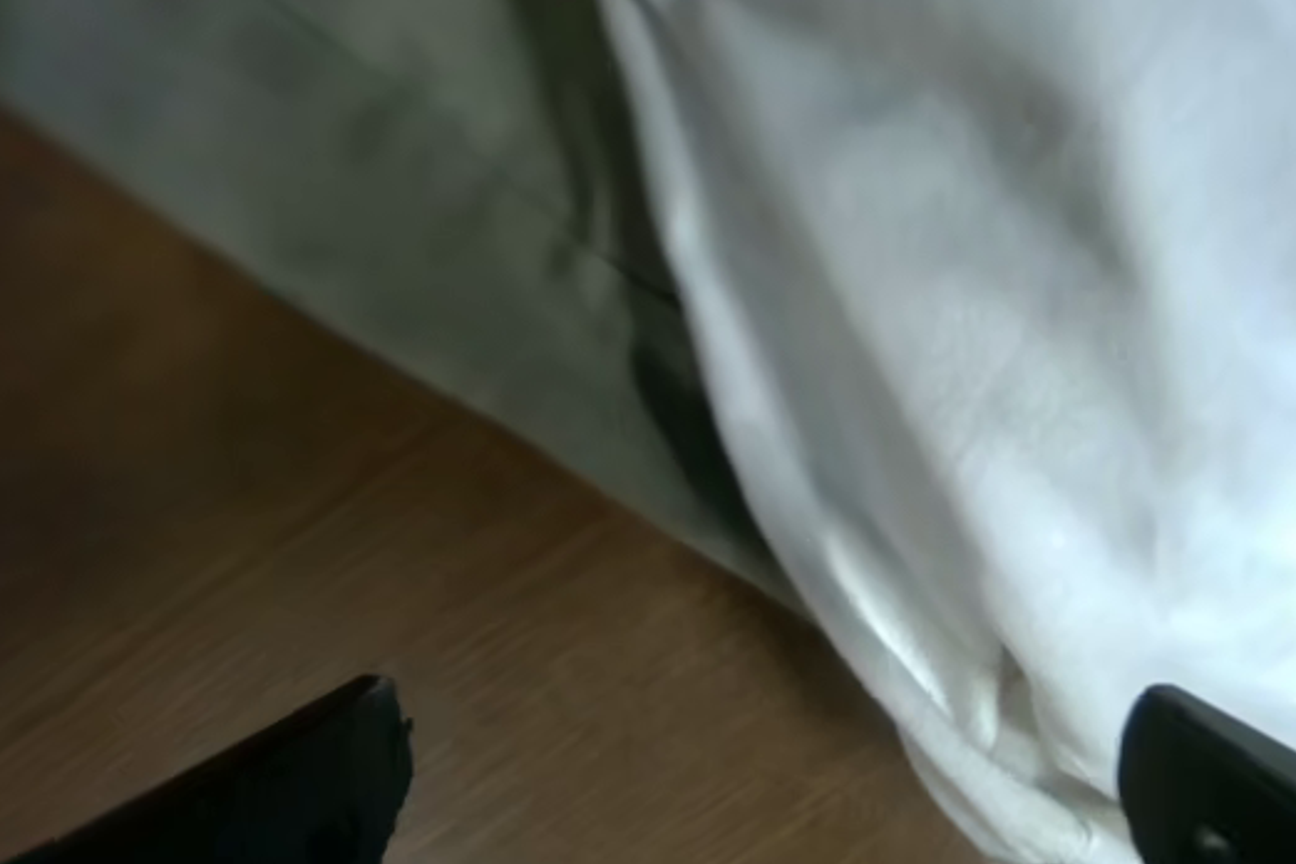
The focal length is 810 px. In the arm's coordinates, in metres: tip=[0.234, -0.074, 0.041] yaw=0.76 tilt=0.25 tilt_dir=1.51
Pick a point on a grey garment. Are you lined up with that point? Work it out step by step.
Grey garment: pixel (400, 209)
Spot straight below the gripper: (710, 555)
Error right in the picture ≈ -0.045 m
Error up in the picture ≈ 0.058 m
Picture right, in the arm's axes = (cos(yaw), sin(yaw)) = (cos(0.76), sin(0.76)) = (0.725, 0.689)
Picture up, in the arm's axes = (-sin(yaw), cos(yaw)) = (-0.689, 0.725)
Move = error right × picture right + error up × picture up = -0.045 × (0.725, 0.689) + 0.058 × (-0.689, 0.725) = (-0.073, 0.011) m
Goal = tip + move = (0.234, -0.074) + (-0.073, 0.011) = (0.161, -0.063) m
Length of the move = √((-0.073)² + 0.011²) = 0.074 m
Lined up (within 0.02 m)? 0.074 ≥ 0.02, so no
